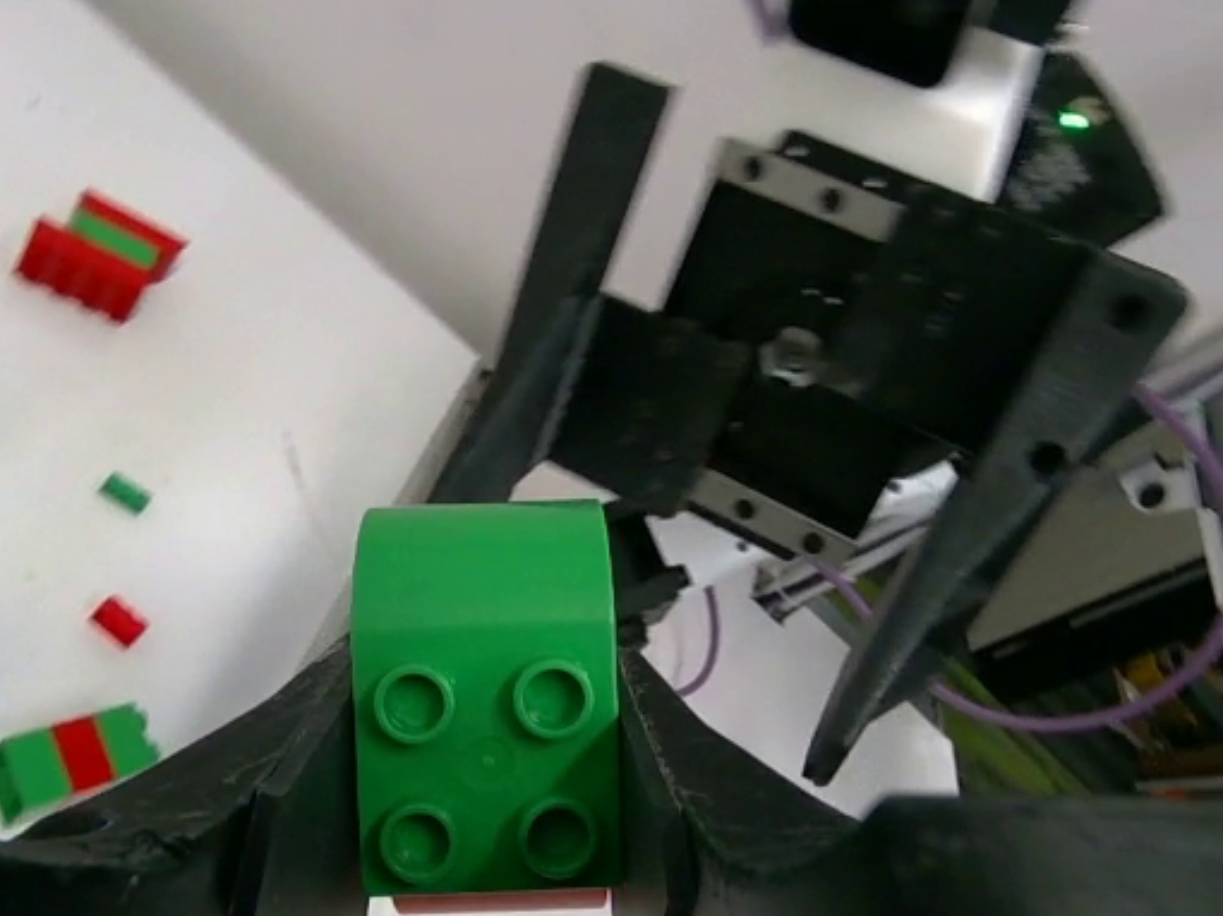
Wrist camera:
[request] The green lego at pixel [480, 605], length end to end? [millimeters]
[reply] approx. 48 millimeters
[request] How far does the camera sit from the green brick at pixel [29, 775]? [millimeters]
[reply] approx. 383 millimeters
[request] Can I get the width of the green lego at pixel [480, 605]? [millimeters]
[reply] approx. 31 millimeters
